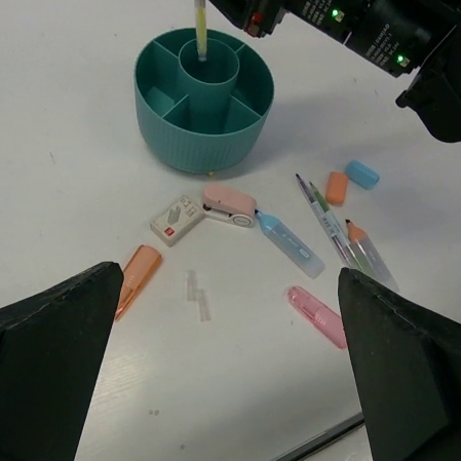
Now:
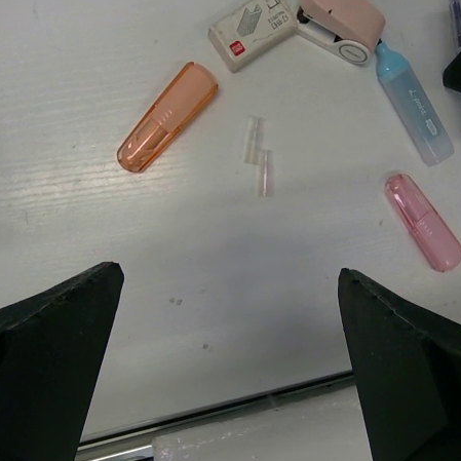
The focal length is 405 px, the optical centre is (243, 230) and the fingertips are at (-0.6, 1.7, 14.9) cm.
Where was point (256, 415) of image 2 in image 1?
out of view
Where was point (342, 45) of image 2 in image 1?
[234, 218]
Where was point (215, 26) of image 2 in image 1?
[153, 222]
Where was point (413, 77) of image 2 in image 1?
[283, 226]
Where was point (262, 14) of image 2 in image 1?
[181, 210]
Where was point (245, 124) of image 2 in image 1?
[183, 276]
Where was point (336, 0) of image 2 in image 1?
[221, 194]
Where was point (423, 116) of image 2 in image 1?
[297, 248]
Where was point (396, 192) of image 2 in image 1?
[295, 299]
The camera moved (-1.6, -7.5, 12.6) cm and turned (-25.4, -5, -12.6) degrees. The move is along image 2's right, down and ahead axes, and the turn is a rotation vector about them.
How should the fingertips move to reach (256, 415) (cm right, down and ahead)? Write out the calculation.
Same point in image 1: out of view, so can't triangulate
Estimated depth: about 29.8 cm
Right of the camera = (x - centre x) * depth / focal length = (256 - 243) * 29.8 / 405 = 1.0 cm
Down from the camera = (y - centre y) * depth / focal length = (415 - 230) * 29.8 / 405 = 13.6 cm
Offset = (right, down, depth) - fingertips = (1.0, 13.6, 29.8) - (-0.6, 1.7, 14.9) = (1.6, 11.9, 14.9) cm
Would the fingertips close on that exact spot? no
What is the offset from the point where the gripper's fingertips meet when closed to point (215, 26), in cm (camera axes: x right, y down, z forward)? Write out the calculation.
Same point in image 1: (153, 222)
Lens distortion: small, but the parallax is too slight for a reliable depth
Estimated depth: about 26.2 cm
Right of the camera: about -1.8 cm
Down from the camera: about -13.4 cm
Offset = (right, down, depth) - fingertips = (-1.8, -13.4, 26.2) - (-0.6, 1.7, 14.9) = (-1.2, -15.1, 11.3) cm
Would the fingertips close on that exact spot? no
